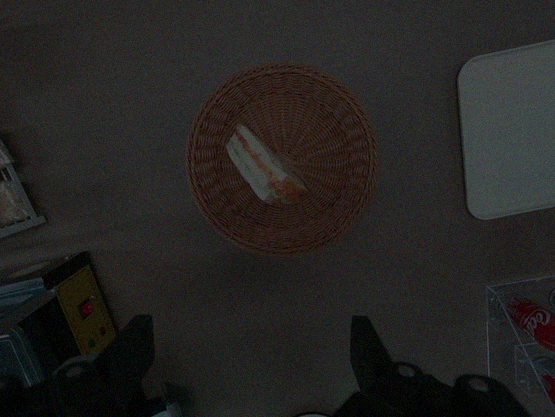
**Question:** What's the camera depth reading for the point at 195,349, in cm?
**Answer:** 64.7

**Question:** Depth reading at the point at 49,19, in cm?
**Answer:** 52.0

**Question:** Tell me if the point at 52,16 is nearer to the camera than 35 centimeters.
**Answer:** no

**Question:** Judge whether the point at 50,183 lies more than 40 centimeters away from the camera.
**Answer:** yes

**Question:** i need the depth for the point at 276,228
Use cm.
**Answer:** 57.3

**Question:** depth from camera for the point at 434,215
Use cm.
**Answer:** 58.3

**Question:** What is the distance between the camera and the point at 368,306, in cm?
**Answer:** 62.3

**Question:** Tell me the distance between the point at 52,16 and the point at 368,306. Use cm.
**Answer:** 71.1

